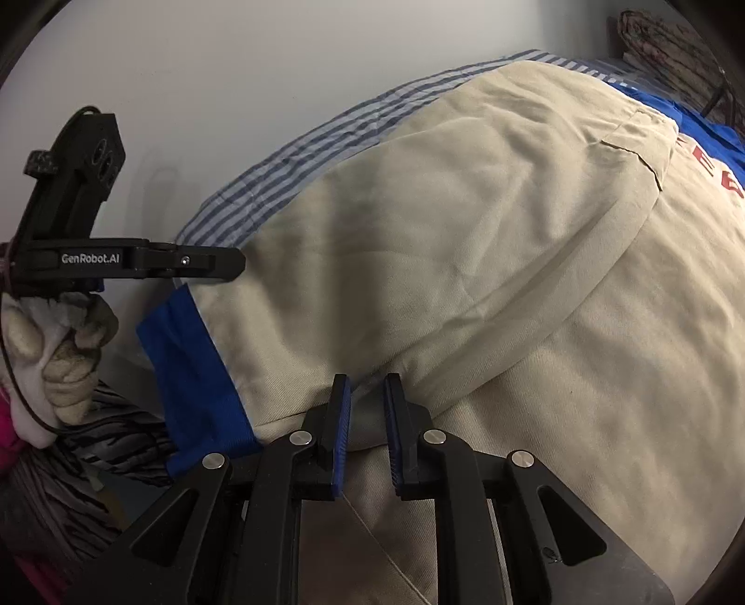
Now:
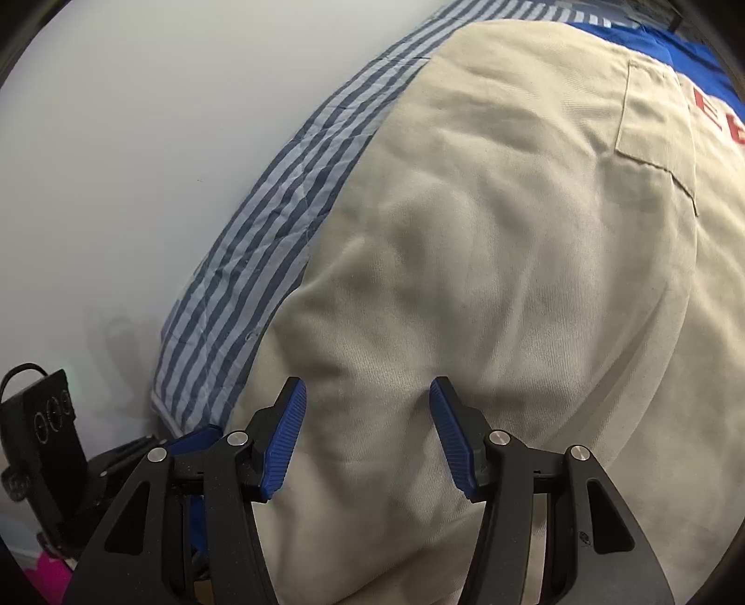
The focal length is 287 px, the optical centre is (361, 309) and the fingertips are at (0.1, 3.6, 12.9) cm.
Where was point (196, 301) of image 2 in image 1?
[255, 176]
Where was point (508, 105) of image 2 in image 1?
[535, 101]
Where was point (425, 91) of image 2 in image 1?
[481, 83]
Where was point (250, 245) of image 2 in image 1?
[321, 147]
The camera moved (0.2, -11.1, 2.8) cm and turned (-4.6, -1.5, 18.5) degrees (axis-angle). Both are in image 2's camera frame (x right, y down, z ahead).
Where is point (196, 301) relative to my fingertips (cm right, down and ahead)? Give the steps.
In image 1: (255, 176)
Lens distortion: too large to triangulate
Depth ≈ 22.7 cm
Right of the camera ≈ -14.9 cm
Down from the camera ≈ -0.7 cm
Offset = (right, down, depth) - fingertips = (-14.9, -0.7, 22.7) - (0.1, 3.6, 12.9) = (-15.0, -4.3, 9.8) cm
Would the fingertips close on that exact spot? no
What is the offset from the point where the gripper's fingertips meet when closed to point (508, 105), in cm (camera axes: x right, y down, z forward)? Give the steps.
In image 1: (535, 101)
Lens distortion: too large to triangulate
Depth ≈ 13.1 cm
Right of the camera ≈ 9.4 cm
Down from the camera ≈ -13.0 cm
Offset = (right, down, depth) - fingertips = (9.4, -13.0, 13.1) - (0.1, 3.6, 12.9) = (9.3, -16.6, 0.2) cm
Would the fingertips close on that exact spot? no
